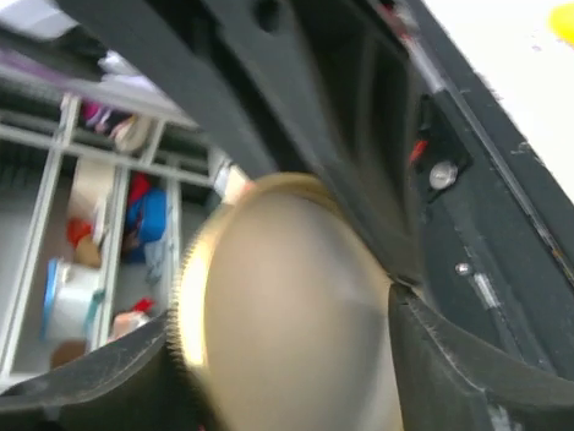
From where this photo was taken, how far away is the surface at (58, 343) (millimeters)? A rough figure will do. About 2118 mm.
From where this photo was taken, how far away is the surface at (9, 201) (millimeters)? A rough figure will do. About 2492 mm.
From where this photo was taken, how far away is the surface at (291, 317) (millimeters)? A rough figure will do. About 115 mm.
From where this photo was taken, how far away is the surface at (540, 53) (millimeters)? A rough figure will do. About 407 mm.
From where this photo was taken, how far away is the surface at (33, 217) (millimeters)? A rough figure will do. About 2291 mm.
